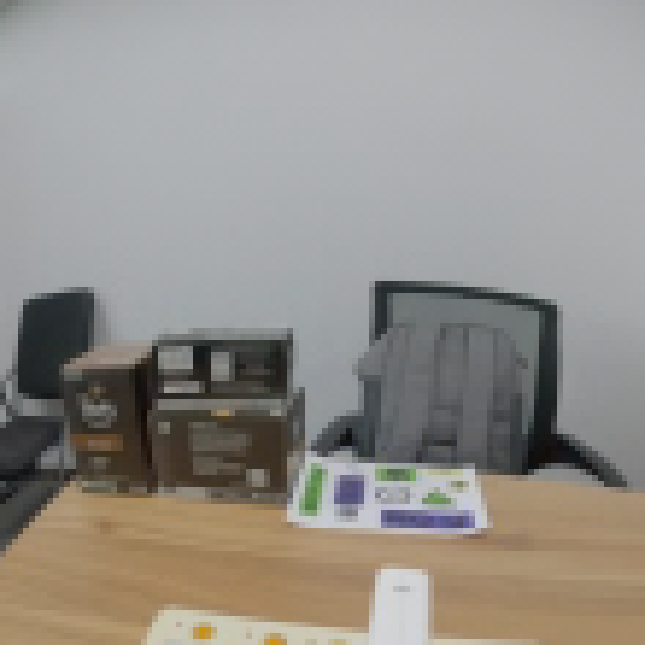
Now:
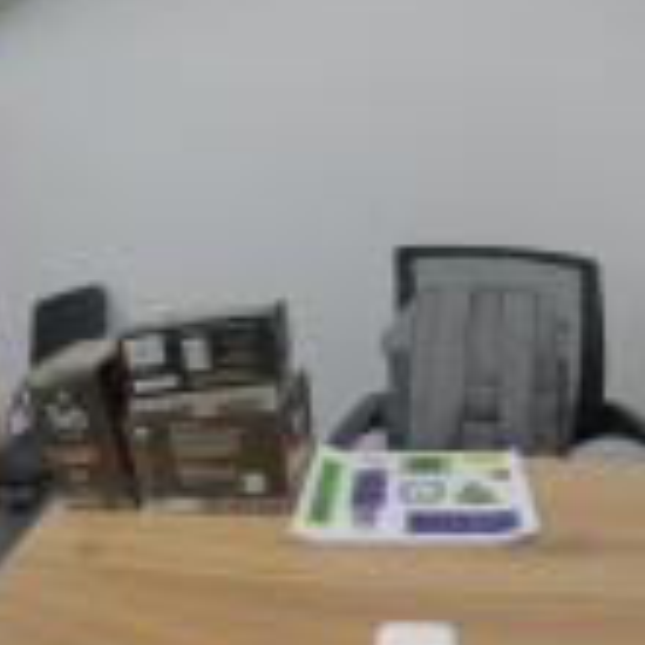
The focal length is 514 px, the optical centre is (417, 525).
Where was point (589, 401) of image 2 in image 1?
[541, 432]
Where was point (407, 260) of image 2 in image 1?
[384, 295]
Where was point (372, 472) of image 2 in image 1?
[352, 476]
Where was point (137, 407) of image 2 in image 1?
[164, 406]
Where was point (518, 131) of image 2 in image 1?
[497, 176]
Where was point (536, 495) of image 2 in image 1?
[488, 502]
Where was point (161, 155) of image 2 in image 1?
[160, 169]
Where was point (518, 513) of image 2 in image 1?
[473, 515]
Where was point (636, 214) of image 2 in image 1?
[599, 259]
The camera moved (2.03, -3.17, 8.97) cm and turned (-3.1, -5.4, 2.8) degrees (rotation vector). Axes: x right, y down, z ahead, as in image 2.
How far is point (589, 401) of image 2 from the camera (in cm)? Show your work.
Same point in image 1: (541, 432)
Lens distortion: too large to triangulate
Depth ≈ 95.9 cm
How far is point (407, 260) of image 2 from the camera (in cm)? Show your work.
Same point in image 1: (384, 295)
Lens distortion: too large to triangulate
Depth ≈ 89.9 cm
